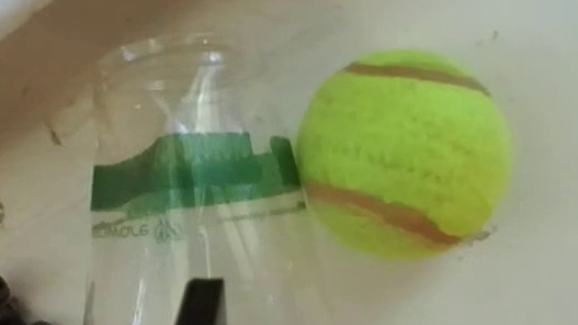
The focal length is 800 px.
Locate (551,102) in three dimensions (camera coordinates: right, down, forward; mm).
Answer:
(87, -20, 268)

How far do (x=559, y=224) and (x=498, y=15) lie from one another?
73mm

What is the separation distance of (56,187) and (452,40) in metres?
0.14

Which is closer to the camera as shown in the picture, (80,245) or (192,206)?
(192,206)

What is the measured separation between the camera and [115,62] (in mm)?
272

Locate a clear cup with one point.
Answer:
(181, 266)

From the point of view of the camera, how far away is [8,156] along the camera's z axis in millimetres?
279

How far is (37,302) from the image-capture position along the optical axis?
0.926ft

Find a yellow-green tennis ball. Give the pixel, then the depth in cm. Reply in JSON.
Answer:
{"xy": [405, 153], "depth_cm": 21.0}

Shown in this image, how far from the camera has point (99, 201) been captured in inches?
9.52

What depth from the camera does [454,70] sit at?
225 mm

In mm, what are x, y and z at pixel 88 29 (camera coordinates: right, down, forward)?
(-67, -45, 273)

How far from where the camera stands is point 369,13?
0.27 meters

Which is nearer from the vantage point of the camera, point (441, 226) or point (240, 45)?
point (441, 226)

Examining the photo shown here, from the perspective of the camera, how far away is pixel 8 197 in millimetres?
280

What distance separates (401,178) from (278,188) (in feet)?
0.13

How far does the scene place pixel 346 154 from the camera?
215 millimetres

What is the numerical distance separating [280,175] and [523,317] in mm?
107
